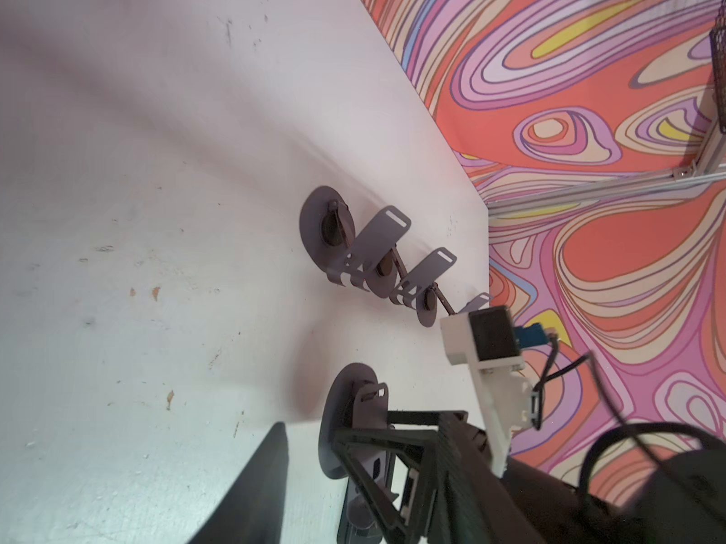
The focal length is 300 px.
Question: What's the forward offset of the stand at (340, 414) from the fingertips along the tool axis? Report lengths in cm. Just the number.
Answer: 10.0

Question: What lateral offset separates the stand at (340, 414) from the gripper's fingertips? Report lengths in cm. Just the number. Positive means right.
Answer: -1.0

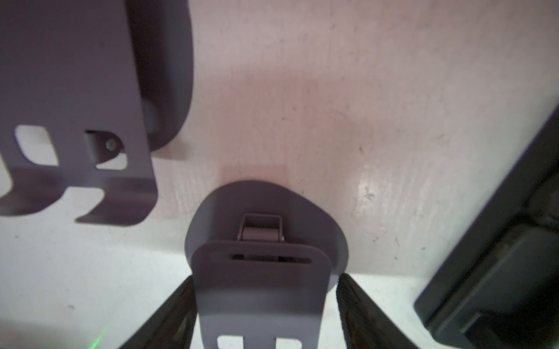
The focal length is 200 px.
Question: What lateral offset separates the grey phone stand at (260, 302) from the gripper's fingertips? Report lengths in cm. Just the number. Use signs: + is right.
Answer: -0.5

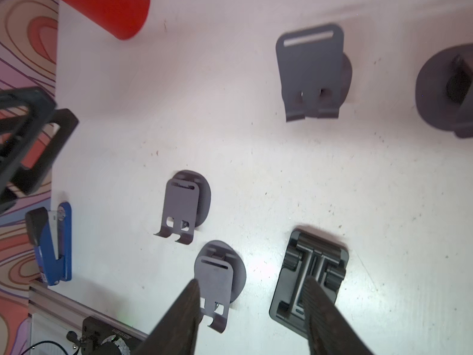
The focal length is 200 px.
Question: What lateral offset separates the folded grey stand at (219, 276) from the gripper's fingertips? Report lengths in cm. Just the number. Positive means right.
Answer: -5.0

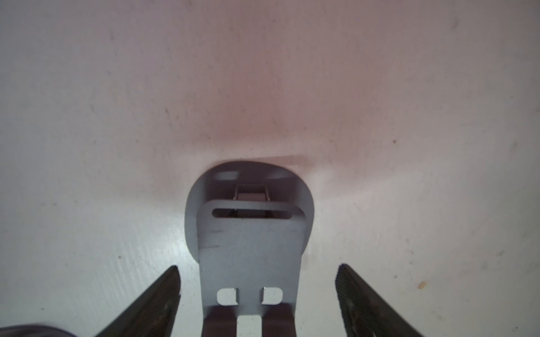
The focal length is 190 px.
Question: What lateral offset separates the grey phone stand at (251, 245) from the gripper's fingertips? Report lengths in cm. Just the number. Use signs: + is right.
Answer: -0.6

